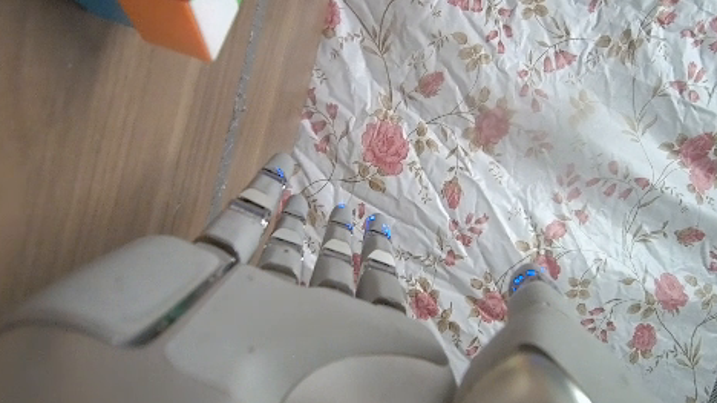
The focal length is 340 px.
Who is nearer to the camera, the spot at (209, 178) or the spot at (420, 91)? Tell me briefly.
The spot at (209, 178) is closest.
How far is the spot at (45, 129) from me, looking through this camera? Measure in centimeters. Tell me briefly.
It's 12 cm away.
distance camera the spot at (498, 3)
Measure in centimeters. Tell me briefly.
Around 53 cm.
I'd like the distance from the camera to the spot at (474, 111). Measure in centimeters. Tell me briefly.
It's 55 cm away.
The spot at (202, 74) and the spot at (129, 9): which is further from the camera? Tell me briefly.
The spot at (202, 74), by depth.
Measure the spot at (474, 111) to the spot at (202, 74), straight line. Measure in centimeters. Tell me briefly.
Best guess: 44 cm.
